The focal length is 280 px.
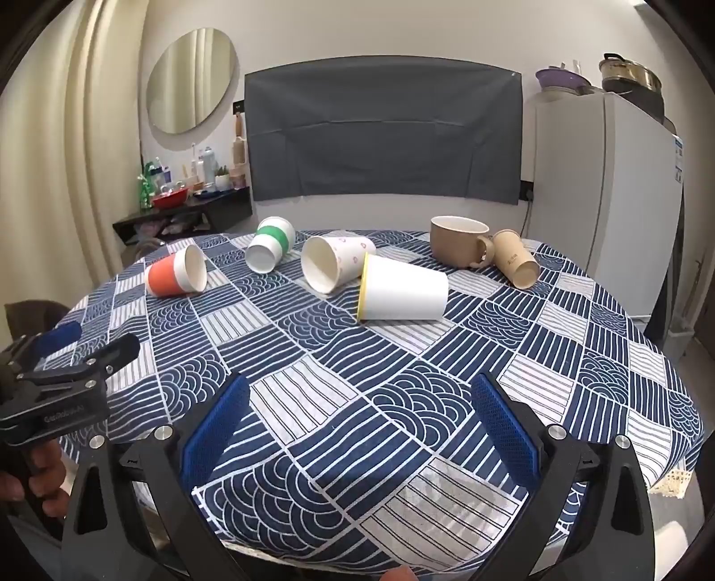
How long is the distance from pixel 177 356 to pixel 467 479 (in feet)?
0.960

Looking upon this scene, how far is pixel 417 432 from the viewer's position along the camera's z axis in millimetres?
178

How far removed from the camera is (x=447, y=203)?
103.3cm

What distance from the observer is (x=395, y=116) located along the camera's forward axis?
0.887 meters

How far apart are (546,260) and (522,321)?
0.882 feet

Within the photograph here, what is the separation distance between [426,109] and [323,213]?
23.98 inches

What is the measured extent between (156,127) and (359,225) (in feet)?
3.973

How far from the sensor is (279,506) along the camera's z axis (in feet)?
0.417

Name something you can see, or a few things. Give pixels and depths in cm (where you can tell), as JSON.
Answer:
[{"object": "brown paper cup", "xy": [516, 264], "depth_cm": 34.5}, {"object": "green-banded cup", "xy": [268, 250], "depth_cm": 40.3}, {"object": "white fridge", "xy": [603, 188]}, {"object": "tan mug", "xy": [458, 242], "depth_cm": 39.2}, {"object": "orange-banded cup", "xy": [177, 277], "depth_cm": 33.2}, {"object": "white patterned cup", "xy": [335, 264], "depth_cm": 35.1}]

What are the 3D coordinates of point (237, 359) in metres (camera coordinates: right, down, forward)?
(-0.118, 0.063, 0.250)

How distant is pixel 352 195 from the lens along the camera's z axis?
1066 millimetres

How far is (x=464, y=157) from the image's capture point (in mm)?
930

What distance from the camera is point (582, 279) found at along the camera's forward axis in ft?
1.239

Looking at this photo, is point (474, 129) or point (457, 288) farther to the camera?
point (474, 129)

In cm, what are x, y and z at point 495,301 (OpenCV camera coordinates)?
(18.5, 0.7, 33.0)

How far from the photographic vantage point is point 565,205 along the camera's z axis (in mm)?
721

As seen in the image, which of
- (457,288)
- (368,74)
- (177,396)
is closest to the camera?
(177,396)
